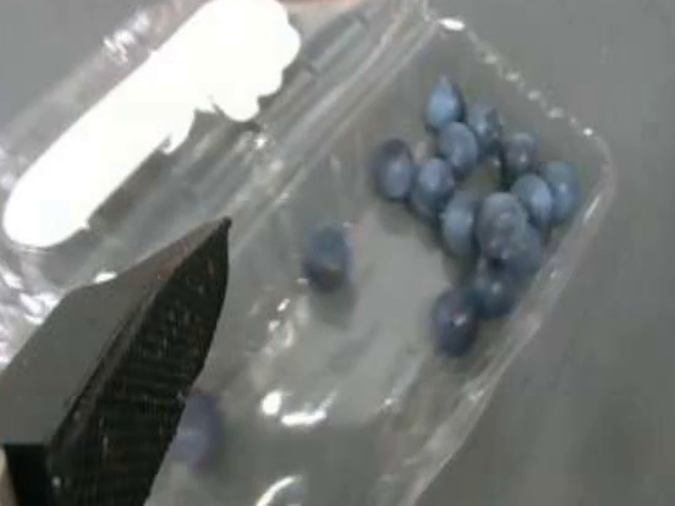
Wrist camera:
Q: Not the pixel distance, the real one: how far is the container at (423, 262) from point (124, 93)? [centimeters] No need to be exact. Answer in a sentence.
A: That's roughly 13 centimeters.
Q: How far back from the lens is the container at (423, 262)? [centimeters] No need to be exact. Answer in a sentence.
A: That's 25 centimeters.
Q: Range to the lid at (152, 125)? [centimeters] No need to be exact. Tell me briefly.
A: 24 centimeters or so.
